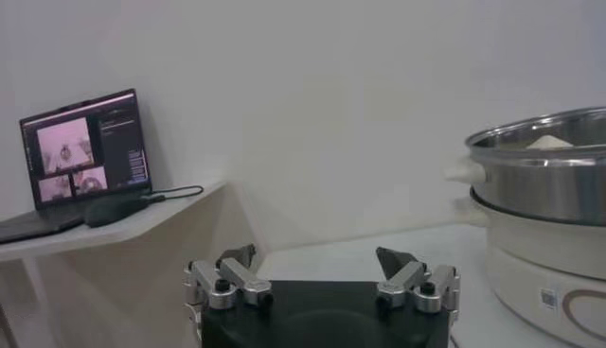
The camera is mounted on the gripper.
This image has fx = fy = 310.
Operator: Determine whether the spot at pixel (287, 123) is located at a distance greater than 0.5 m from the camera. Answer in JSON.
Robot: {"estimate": true}
